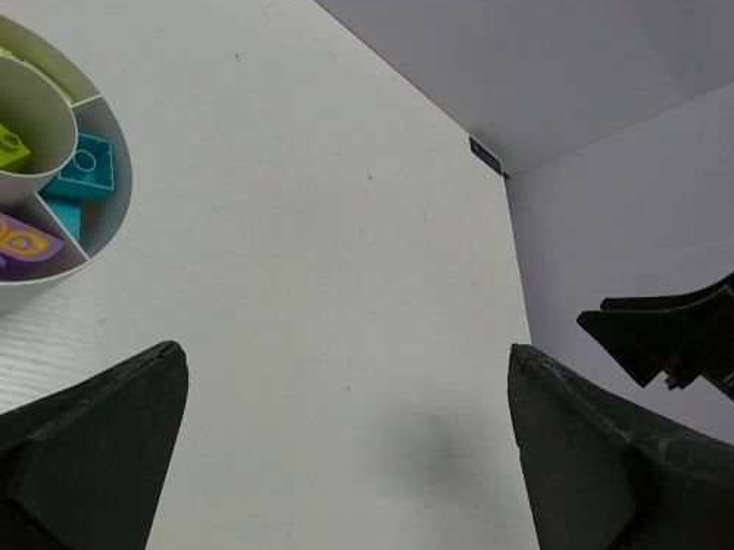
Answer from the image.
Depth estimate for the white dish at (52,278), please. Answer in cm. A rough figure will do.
approximately 28 cm
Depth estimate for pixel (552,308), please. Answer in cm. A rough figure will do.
approximately 99 cm
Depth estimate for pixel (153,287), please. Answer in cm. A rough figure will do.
approximately 43 cm
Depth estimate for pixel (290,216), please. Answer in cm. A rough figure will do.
approximately 57 cm
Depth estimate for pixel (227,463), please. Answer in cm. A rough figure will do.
approximately 43 cm
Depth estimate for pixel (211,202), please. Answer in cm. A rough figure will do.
approximately 50 cm
